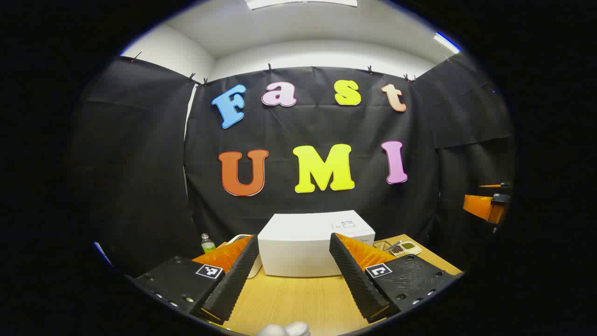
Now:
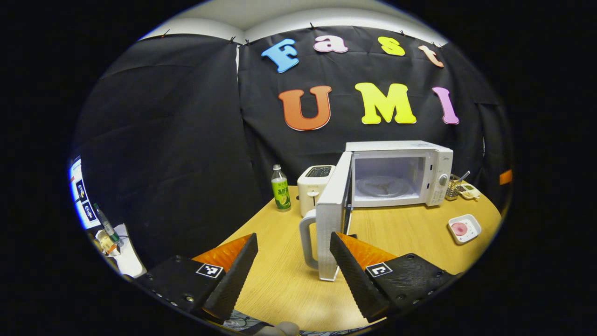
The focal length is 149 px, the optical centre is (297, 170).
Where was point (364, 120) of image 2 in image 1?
[297, 189]
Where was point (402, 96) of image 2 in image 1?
[342, 160]
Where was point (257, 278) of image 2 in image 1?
hidden
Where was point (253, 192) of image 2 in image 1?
[196, 244]
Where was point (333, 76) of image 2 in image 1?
[273, 137]
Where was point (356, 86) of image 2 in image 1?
[294, 150]
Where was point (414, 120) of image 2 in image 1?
[352, 185]
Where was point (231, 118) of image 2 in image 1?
[175, 174]
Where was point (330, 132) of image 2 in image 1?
[264, 199]
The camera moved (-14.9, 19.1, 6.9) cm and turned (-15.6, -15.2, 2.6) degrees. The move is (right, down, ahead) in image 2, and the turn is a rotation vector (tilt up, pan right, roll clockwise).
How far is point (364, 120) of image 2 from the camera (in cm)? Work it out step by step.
In image 1: (297, 189)
Lens distortion: too large to triangulate
Estimated depth ~ 71.6 cm
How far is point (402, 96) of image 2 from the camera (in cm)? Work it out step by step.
In image 1: (342, 160)
Lens distortion: too large to triangulate
Estimated depth ~ 61.2 cm
